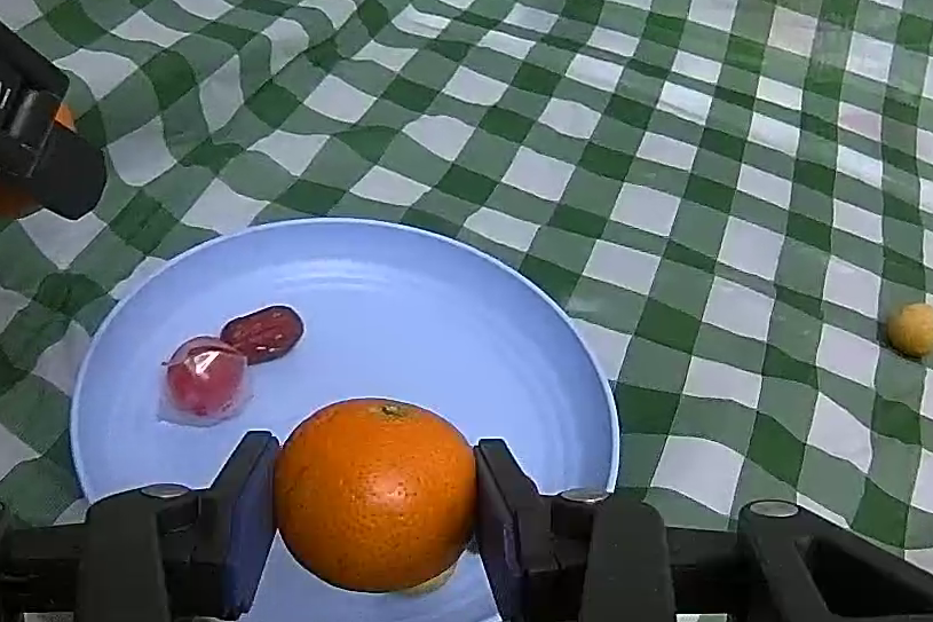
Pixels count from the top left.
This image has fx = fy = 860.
Which direction, right or left, would the red fruit located at x=203, y=379 need to go to end up on the other side of the small yellow fruit located at x=915, y=328 as seen by the camera?
=> right
From the camera's view, to catch the small yellow fruit located at x=915, y=328 before it topples sideways into the red fruit located at x=203, y=379, put the support on its left or right side?
=> left
